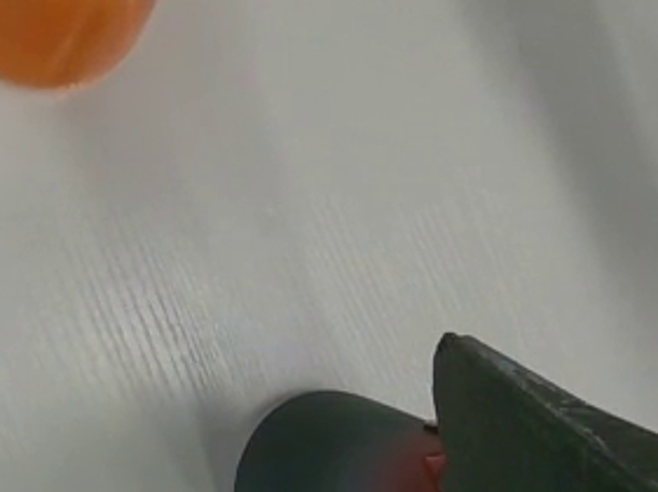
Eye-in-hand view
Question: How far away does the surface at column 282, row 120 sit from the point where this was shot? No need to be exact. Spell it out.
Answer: Forty-two centimetres.

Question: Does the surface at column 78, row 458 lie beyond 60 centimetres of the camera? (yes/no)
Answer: No.

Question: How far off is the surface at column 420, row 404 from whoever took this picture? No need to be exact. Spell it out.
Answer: Forty-four centimetres.

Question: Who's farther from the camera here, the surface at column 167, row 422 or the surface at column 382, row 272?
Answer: The surface at column 382, row 272.

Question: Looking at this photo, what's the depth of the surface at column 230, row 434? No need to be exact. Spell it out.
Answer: Thirty-nine centimetres.

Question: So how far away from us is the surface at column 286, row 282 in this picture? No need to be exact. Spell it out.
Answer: Forty-one centimetres.

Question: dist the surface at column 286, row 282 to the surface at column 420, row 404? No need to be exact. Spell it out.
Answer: Nine centimetres.

